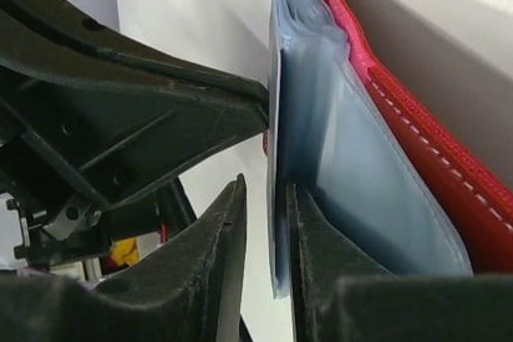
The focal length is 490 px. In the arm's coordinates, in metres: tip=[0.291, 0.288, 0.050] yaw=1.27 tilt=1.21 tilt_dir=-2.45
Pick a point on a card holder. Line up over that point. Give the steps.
Card holder: pixel (504, 239)
Going straight down, the gripper lands at: (363, 170)
Gap right in the image ~ 0.074 m
Gap up in the image ~ 0.021 m (measured parallel to the ground, though from here the point appears below the landing spot)
Image right, in the arm's axes = (cos(yaw), sin(yaw)) = (cos(1.27), sin(1.27)) = (0.296, 0.955)
Image up, in the arm's axes = (-sin(yaw), cos(yaw)) = (-0.955, 0.296)
Move = gap right * image right + gap up * image up = 0.074 * (0.296, 0.955) + 0.021 * (-0.955, 0.296) = (0.002, 0.077) m
New position = tip + move = (0.291, 0.288) + (0.002, 0.077) = (0.293, 0.365) m
Length of the move = sqrt(0.002**2 + 0.077**2) = 0.077 m
Lined up already (within 0.02 m)? 0.077 >= 0.02, so no
